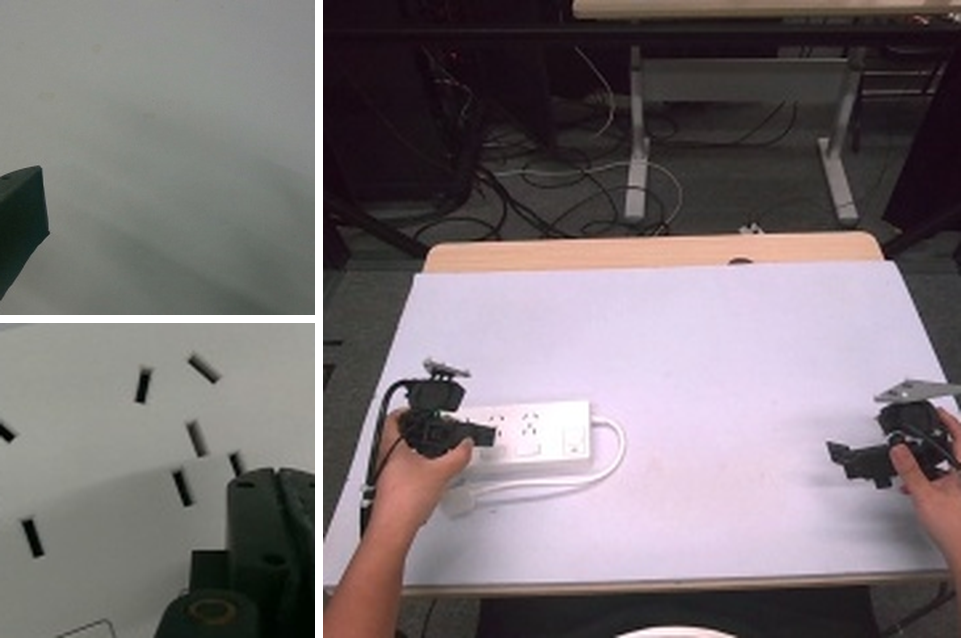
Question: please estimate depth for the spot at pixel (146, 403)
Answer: Maybe 0.128 m.

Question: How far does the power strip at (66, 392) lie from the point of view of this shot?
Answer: Close to 0.127 m.

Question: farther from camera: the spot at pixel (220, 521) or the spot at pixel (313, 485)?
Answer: The spot at pixel (220, 521) is further away.

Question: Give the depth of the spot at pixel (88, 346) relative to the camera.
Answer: Estimated at 0.130 m.

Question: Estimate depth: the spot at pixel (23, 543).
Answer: Its depth is about 0.119 m.

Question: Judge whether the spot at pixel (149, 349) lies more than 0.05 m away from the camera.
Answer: Yes

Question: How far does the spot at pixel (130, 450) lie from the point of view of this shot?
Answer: Its depth is about 0.125 m.

